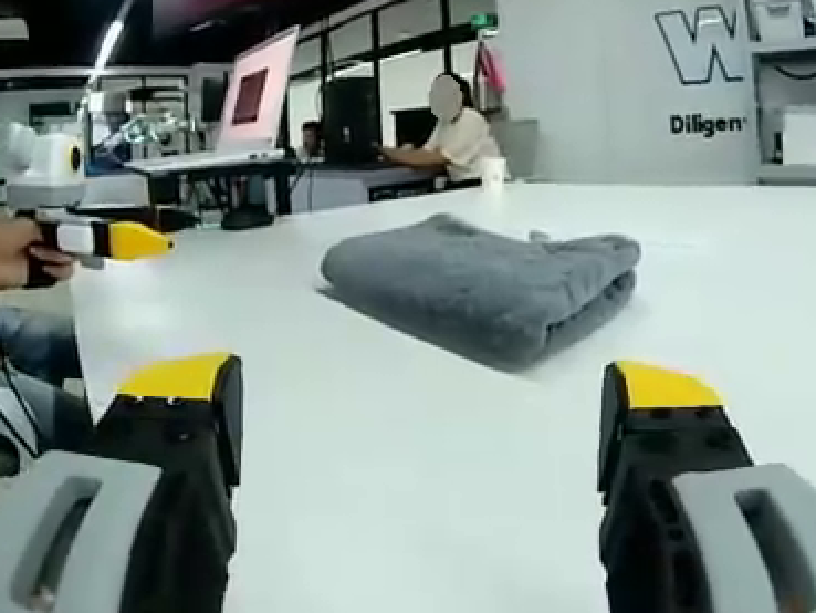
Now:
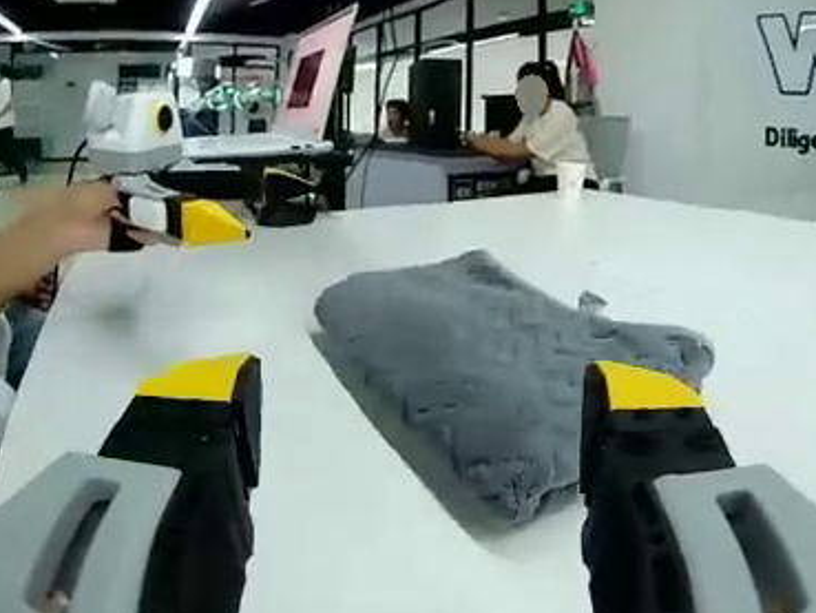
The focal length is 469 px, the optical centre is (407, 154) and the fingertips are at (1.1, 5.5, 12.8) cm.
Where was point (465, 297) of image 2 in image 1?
[442, 243]
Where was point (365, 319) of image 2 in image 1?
[370, 265]
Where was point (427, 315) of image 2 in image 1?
[421, 252]
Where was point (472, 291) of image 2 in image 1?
[445, 239]
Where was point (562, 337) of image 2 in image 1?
[527, 254]
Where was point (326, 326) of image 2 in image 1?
[333, 280]
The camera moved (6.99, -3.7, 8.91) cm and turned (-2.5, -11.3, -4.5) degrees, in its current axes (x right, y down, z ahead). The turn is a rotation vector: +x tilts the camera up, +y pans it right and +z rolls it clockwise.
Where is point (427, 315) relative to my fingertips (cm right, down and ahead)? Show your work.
Same point in image 1: (421, 252)
Lens distortion: small
Without the rotation = (421, 252) rotated by (2.5, 11.3, 4.5) degrees = (508, 237)
Shift in x = 508 − 427 = 81 px
Pixels from centre = 508 − 407 = 101 px
Depth = (focal length × move right − pixels from centre × move ahead) / shift = (469 × 6.99 − 101 × 8.91) / 81 = (3278.31 − 899.91) / 81 = 2378.4 / 81 = 29.4 cm
Right of the camera ≈ 1.3 cm
Down from the camera ≈ 10.6 cm
Offset = (right, down, depth) − fingertips = (1.3, 10.6, 29.4) − (1.1, 5.5, 12.8) = (0.2, 5.1, 16.6) cm
Between the fingers? no
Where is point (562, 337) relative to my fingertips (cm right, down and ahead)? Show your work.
Same point in image 1: (527, 254)
Lens distortion: too large to triangulate
Depth by eye ≈ 27.0 cm
Right of the camera ≈ 9.9 cm
Down from the camera ≈ 11.6 cm
Offset = (right, down, depth) − fingertips = (9.9, 11.6, 27.0) − (1.1, 5.5, 12.8) = (8.8, 6.1, 14.2) cm
Between the fingers? no
